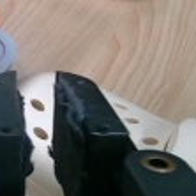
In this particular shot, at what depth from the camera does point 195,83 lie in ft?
1.36

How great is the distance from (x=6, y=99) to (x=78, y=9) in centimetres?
32.2

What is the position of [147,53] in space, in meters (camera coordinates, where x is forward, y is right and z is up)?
(0.408, 0.046, 0.044)

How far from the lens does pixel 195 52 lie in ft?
1.45

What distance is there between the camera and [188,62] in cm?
42.8

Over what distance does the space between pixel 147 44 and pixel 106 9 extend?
0.181ft

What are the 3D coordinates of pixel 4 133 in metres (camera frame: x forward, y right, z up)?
(0.074, -0.018, -0.007)

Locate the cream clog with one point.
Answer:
(143, 133)

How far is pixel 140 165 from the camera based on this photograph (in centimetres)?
7.5

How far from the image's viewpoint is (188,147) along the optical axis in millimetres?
236

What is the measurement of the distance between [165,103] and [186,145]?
0.15 metres

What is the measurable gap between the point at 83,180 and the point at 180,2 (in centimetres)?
42.8

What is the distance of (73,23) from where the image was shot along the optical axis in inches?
15.07

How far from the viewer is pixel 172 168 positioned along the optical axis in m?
0.08

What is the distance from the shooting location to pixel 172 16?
0.46 meters
